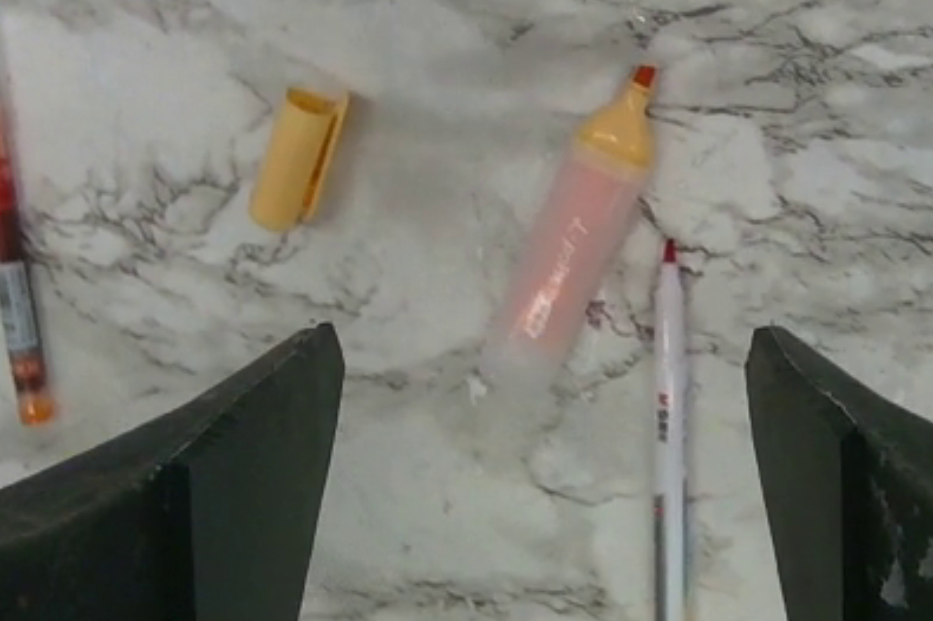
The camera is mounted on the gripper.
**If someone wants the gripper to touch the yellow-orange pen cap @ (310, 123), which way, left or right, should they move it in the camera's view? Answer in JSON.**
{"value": "left"}

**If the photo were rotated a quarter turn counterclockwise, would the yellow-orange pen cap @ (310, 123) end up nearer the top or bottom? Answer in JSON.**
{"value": "bottom"}

